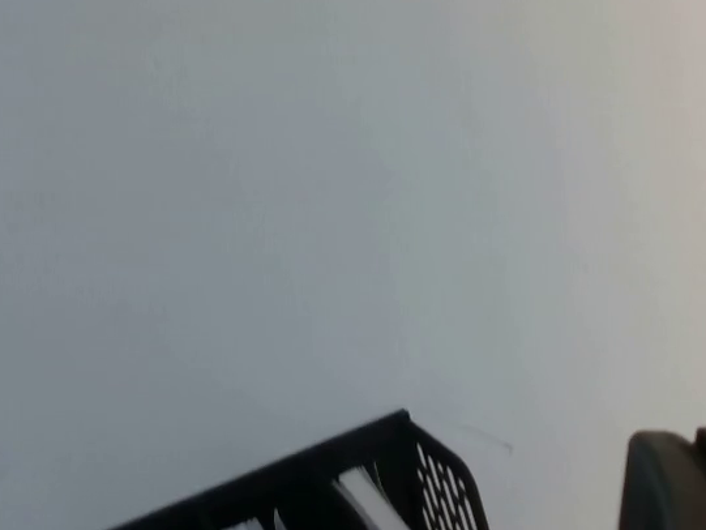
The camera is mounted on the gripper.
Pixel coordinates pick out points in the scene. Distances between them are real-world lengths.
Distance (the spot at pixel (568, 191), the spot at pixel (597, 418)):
21 centimeters
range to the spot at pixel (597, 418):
70 centimeters
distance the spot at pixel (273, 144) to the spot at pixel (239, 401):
18 centimeters
